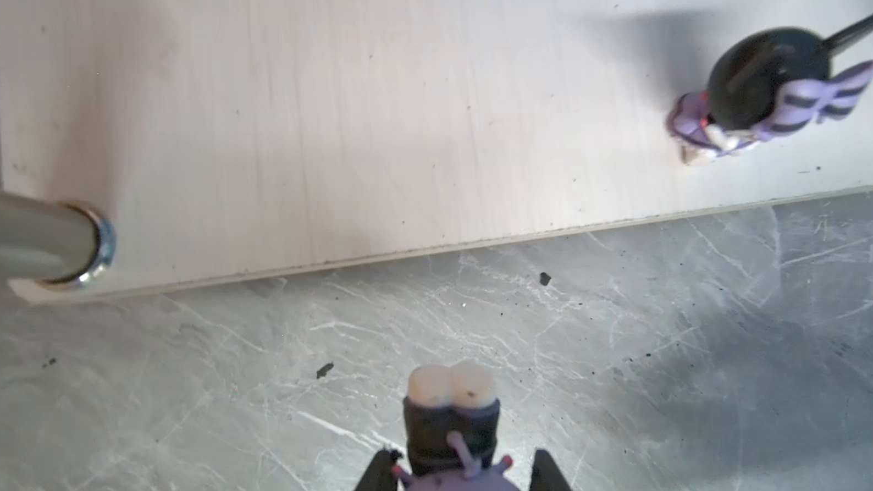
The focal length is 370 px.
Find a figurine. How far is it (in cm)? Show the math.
Pixel: (774, 87)
Opposite edges: (781, 28), (811, 119)
Span in pixels = sqrt((811 - 781)**2 + (119 - 28)**2) = 96 px
Real span ~ 3.0 cm
Distance from the camera = focal length * real span / span in pixels = 370 * 3.0 / 96 = 11.6 cm
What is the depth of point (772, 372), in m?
0.225
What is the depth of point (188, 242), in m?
0.138
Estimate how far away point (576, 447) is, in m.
0.211
